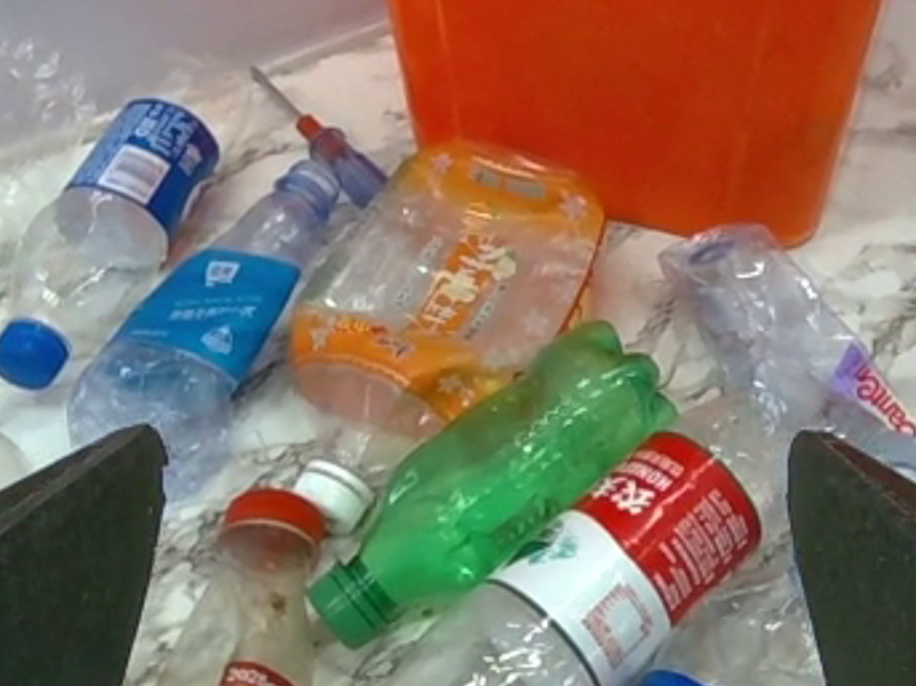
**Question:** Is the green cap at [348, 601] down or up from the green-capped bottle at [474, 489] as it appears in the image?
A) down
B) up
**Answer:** A)

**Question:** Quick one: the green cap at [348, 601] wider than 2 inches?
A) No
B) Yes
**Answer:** A)

